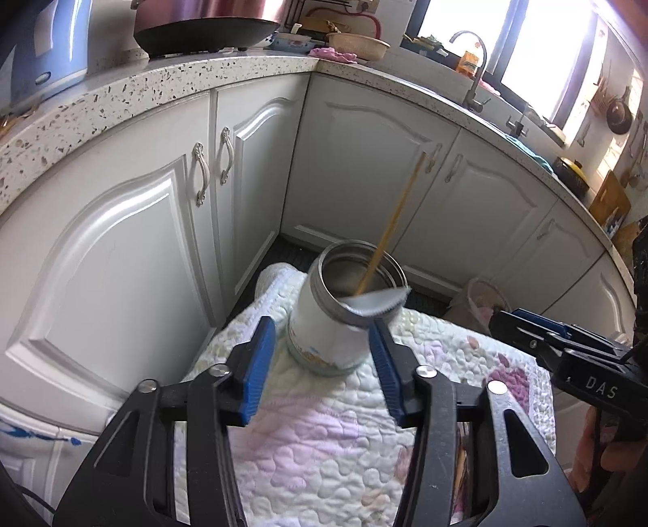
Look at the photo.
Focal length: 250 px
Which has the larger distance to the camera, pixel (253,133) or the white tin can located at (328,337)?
Pixel (253,133)
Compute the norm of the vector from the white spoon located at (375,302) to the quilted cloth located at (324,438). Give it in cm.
16 cm
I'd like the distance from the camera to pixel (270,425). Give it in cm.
21 cm
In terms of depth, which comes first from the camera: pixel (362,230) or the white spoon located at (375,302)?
The white spoon located at (375,302)
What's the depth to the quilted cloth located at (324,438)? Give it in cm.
22 cm
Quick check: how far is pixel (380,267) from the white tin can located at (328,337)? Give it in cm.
8 cm
